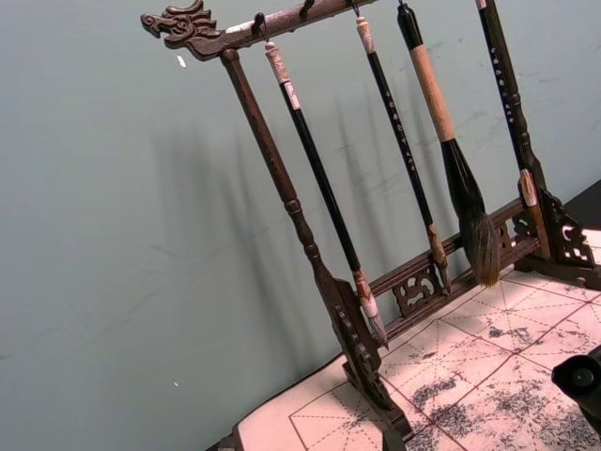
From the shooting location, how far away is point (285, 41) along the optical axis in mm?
356

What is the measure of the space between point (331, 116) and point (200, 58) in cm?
17.4

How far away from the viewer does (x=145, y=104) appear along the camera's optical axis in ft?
1.070

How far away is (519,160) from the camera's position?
313 millimetres

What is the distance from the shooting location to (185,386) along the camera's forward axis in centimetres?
37.4

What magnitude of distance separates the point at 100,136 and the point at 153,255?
0.115m

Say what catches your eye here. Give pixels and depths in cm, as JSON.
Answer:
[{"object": "tall dark wooden brush rack", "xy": [357, 311], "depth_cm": 27.3}]

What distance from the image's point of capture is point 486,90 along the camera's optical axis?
43.9 centimetres

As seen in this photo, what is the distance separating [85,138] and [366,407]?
32.0 cm

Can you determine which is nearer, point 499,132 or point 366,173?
point 366,173

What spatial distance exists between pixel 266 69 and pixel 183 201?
0.489 feet

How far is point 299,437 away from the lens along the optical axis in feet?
0.939

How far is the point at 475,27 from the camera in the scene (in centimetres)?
42.3

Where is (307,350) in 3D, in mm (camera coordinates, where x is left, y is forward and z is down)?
(-6, 408, 145)

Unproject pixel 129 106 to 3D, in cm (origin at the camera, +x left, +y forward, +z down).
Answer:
(15.2, 32.2, -9.9)

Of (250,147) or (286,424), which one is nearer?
(286,424)

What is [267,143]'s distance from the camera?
0.800ft

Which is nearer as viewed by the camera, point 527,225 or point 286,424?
point 286,424
